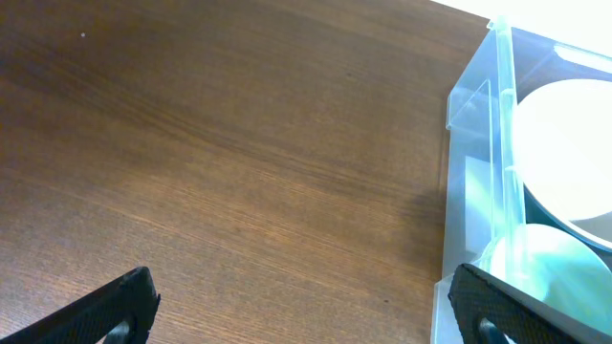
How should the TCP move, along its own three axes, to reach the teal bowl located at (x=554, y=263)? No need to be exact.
Shift 10 inches to the right, 6 inches down and 6 inches forward.
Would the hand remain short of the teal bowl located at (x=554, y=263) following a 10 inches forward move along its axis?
No.
